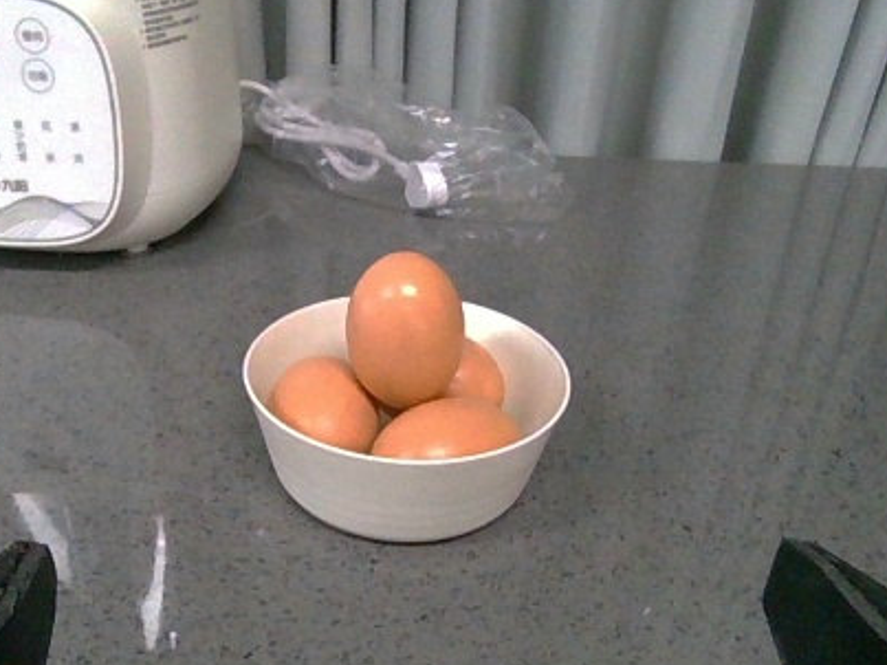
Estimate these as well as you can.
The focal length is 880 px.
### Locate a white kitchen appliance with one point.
[38, 75]

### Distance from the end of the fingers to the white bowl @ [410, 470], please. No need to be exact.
176 mm

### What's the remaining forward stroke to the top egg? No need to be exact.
192 mm

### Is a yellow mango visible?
No

